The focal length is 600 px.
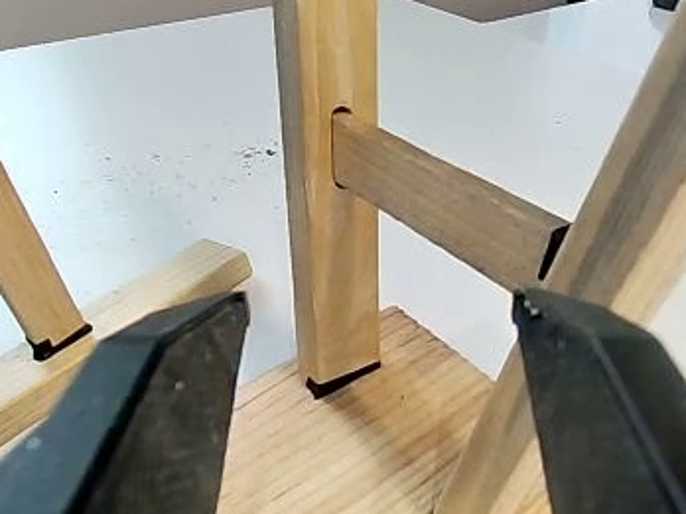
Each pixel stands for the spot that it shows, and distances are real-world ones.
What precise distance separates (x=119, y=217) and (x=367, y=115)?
270 millimetres

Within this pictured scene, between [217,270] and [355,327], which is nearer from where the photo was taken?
[355,327]

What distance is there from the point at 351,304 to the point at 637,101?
0.523 feet

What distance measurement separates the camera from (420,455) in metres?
0.233

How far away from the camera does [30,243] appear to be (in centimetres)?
27.1

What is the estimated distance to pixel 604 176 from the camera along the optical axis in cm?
11.6

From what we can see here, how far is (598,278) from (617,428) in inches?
2.54

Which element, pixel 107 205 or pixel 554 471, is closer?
pixel 554 471

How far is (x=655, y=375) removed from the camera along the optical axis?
6.4cm

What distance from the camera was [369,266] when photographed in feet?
0.811

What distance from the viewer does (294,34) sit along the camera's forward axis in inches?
8.09

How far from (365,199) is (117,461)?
0.592 ft

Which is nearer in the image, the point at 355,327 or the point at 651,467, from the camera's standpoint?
the point at 651,467

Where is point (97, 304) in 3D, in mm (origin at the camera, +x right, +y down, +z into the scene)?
(-129, 25, 331)

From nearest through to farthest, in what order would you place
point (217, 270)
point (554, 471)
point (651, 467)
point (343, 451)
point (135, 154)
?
point (651, 467) → point (554, 471) → point (343, 451) → point (217, 270) → point (135, 154)

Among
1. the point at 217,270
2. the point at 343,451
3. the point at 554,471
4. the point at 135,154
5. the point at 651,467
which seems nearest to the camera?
the point at 651,467

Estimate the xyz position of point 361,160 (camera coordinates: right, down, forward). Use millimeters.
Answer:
(7, -34, 212)

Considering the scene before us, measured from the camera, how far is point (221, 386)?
0.094 meters

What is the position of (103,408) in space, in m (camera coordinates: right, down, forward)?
(-0.025, 0.016, 0.067)

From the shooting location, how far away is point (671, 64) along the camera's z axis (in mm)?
100

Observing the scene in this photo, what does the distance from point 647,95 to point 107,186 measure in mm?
440

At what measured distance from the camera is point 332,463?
0.771 feet

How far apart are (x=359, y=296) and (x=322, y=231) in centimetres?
3.5
